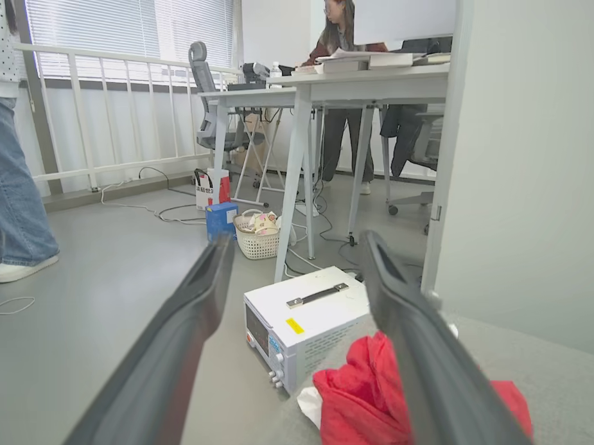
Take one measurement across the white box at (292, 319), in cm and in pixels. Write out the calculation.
Actual span ≈ 32.0 cm
Endpoints: (259, 353), (341, 271)
Span in pixels = sqrt((341 - 259)^2 + (353 - 271)^2) = 116 px
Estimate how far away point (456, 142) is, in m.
0.583
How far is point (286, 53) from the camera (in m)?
2.584
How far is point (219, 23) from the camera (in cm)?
268.3
